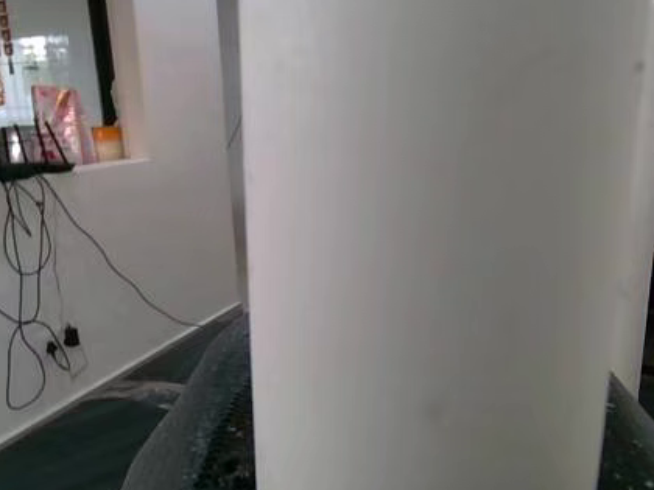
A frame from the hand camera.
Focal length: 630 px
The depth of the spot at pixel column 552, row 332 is 60 mm.
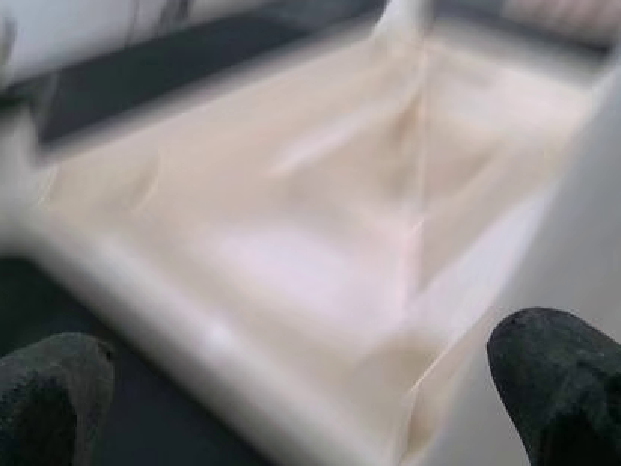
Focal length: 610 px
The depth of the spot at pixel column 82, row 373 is 82 mm.
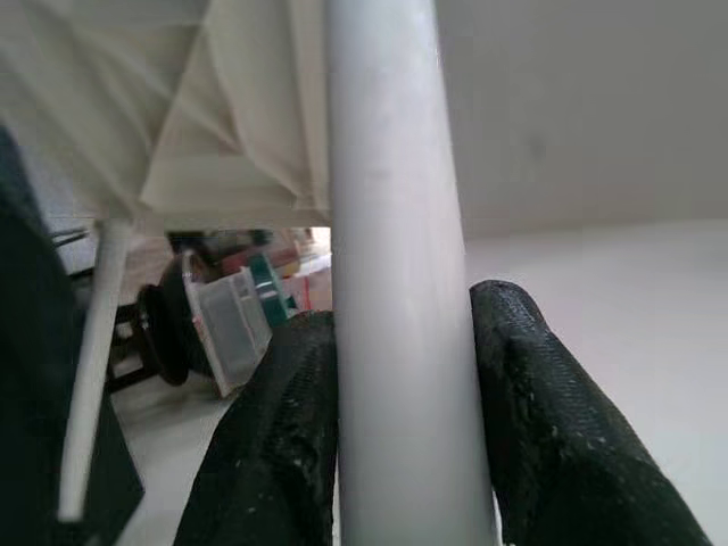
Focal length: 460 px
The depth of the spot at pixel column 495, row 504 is 76 mm.
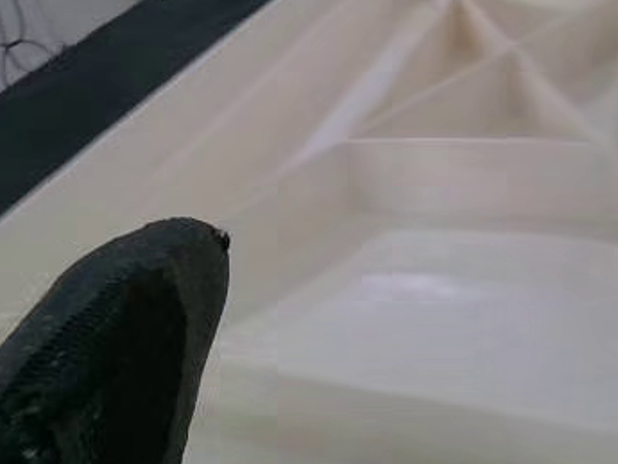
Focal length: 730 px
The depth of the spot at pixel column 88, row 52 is 539 mm.
